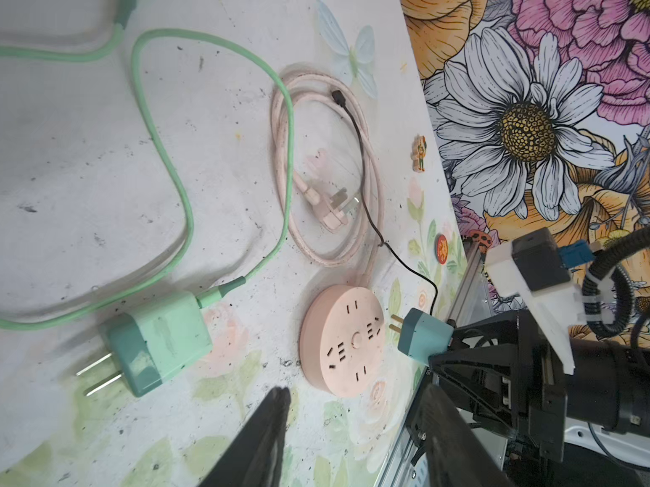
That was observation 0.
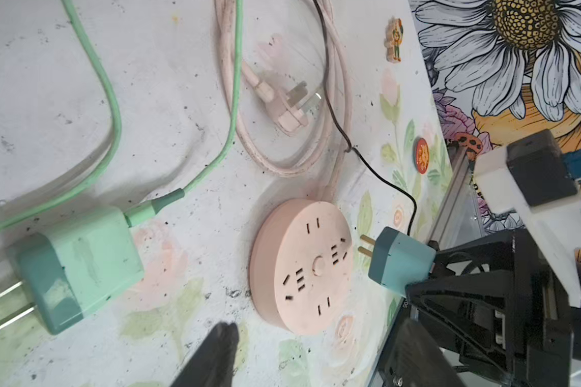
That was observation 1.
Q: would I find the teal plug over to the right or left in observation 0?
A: right
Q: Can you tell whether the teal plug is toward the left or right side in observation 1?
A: right
